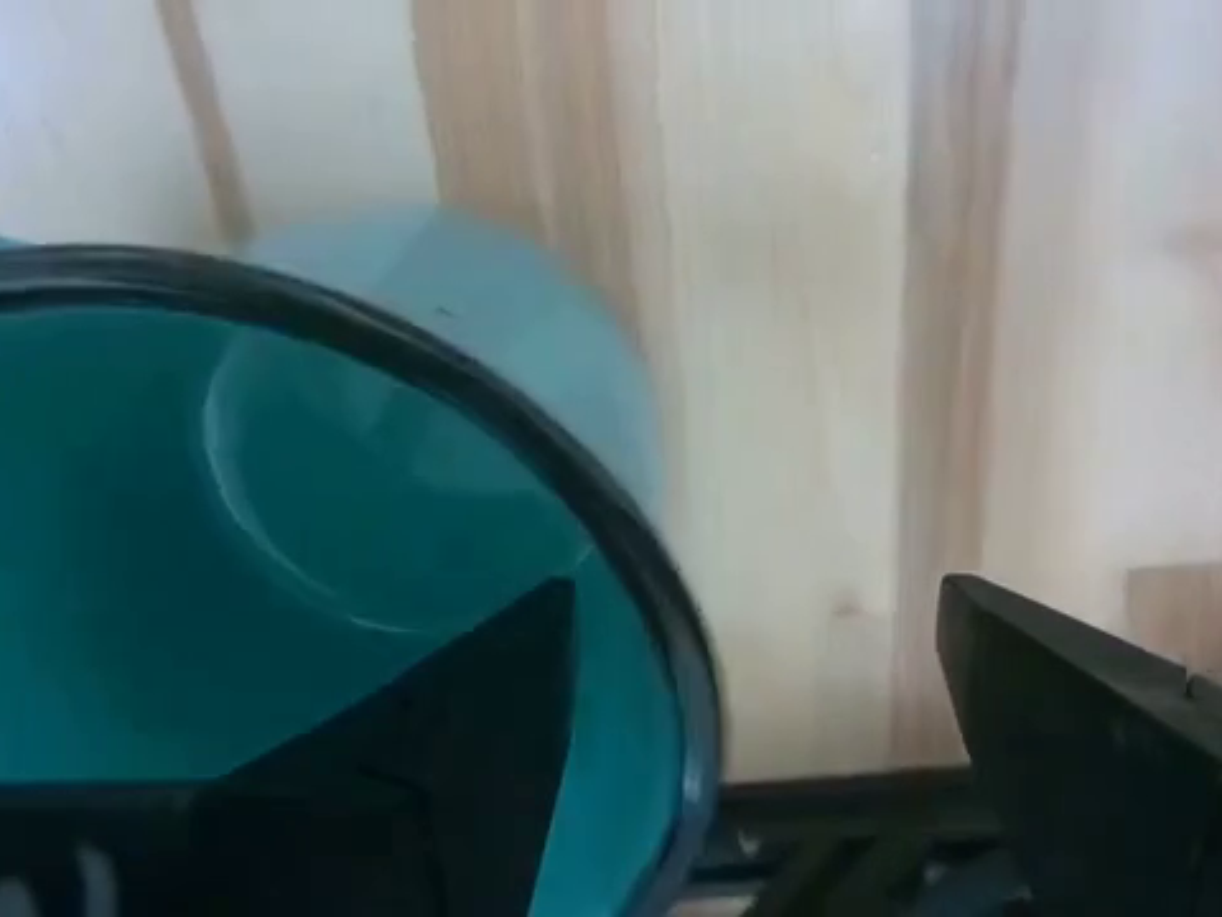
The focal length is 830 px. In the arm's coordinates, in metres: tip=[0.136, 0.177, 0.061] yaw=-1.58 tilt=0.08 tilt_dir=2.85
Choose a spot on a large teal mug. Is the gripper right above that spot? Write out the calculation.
Large teal mug: pixel (301, 495)
Spot straight below the gripper: (739, 417)
Error right in the picture ≈ -0.089 m
Error up in the picture ≈ -0.014 m
Picture right, in the arm's axes = (cos(yaw), sin(yaw)) = (cos(-1.58), sin(-1.58)) = (-0.009, -1.000)
Picture up, in the arm's axes = (-sin(yaw), cos(yaw)) = (1.000, -0.009)
Move = error right × picture right + error up × picture up = -0.089 × (-0.009, -1.000) + (-0.014) × (1.000, -0.009) = (-0.013, 0.089) m
New position = tip + move = (0.136, 0.177) + (-0.013, 0.089) = (0.123, 0.266) m
Length of the move = √((-0.013)² + 0.089²) = 0.090 m
Lined up (within 0.02 m)? 0.090 ≥ 0.02, so no
